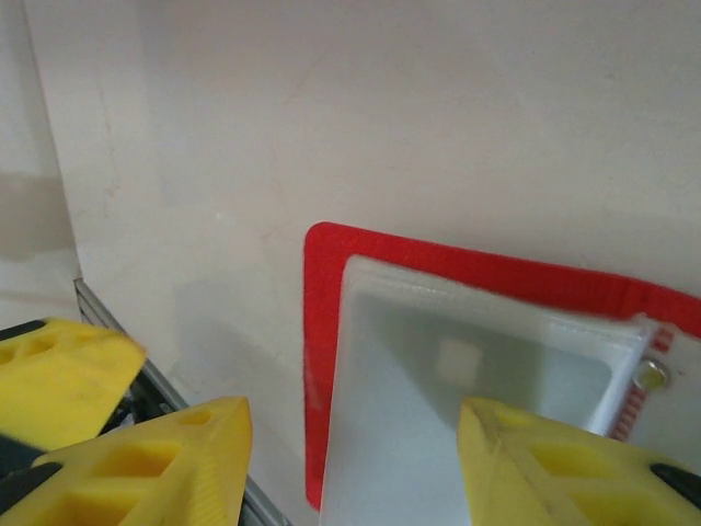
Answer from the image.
### depth check: pixel (519,64) beyond pixel (105,252)? Return a boolean.
false

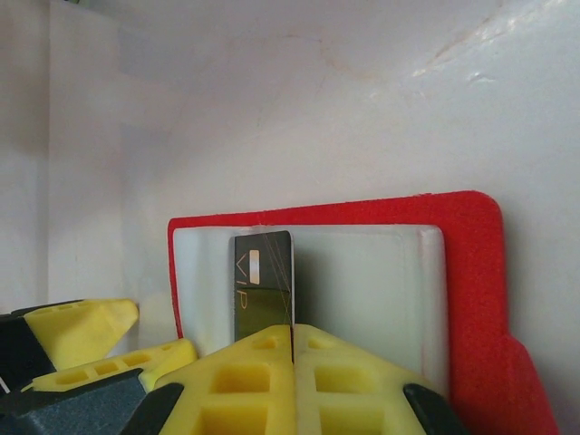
### depth check: pixel (46,198) beyond pixel (364,82)? Return a boolean.
true

